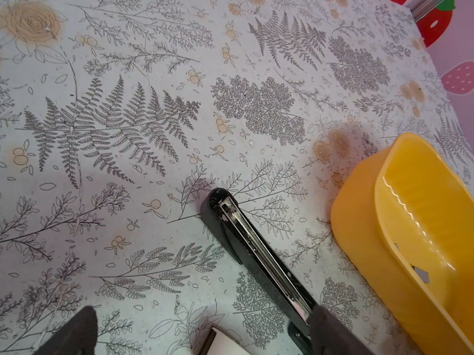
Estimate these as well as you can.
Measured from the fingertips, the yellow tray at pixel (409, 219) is 37 cm away.
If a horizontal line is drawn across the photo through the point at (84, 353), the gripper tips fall above it.
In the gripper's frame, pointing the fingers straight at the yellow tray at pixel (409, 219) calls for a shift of 28 cm to the right and 10 cm down.
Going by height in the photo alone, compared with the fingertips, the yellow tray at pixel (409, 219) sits higher.
